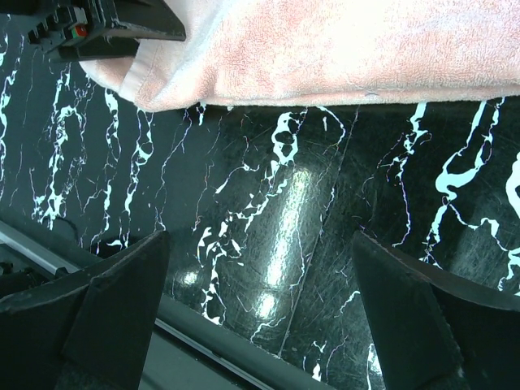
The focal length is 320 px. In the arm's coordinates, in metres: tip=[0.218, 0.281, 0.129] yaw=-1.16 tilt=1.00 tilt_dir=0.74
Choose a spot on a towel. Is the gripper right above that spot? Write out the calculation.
Towel: pixel (249, 52)
Where the gripper would land: (327, 228)
Gap right in the picture ≈ -0.045 m
Gap up in the picture ≈ 0.135 m
Picture right, in the arm's axes = (cos(yaw), sin(yaw)) = (cos(-1.16), sin(-1.16)) = (0.399, -0.917)
Picture up, in the arm's axes = (-sin(yaw), cos(yaw)) = (0.917, 0.399)
Move = gap right · picture right + gap up · picture up = -0.045 · (0.399, -0.917) + 0.135 · (0.917, 0.399) = (0.106, 0.095) m
Goal = tip + move = (0.218, 0.281) + (0.106, 0.095) = (0.324, 0.376) m
Distance to move = √(0.106² + 0.095²) = 0.142 m
Lined up (within 0.02 m)? 0.142 ≥ 0.02, so no
